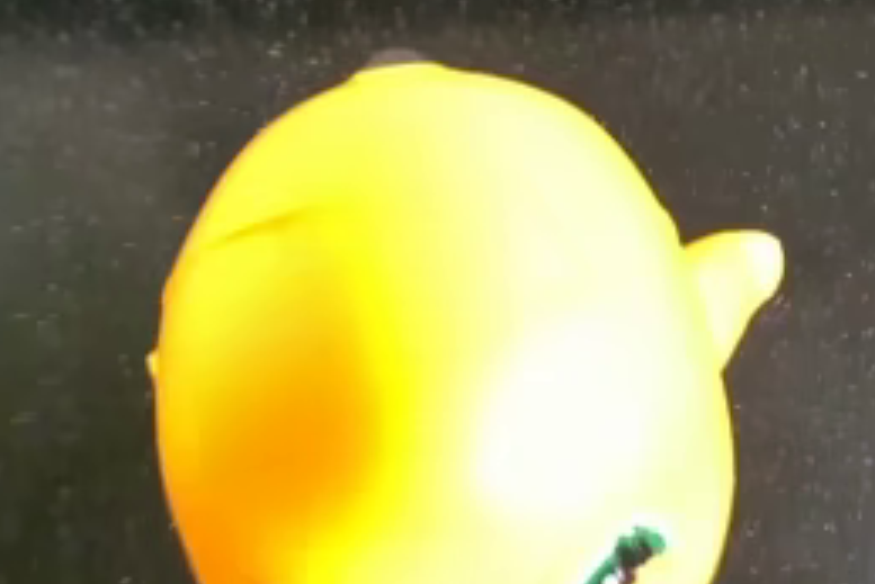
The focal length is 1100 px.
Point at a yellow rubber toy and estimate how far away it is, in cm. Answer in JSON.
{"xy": [454, 467], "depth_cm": 8.9}
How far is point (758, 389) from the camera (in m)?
0.231
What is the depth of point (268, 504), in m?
0.093
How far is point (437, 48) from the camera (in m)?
0.266
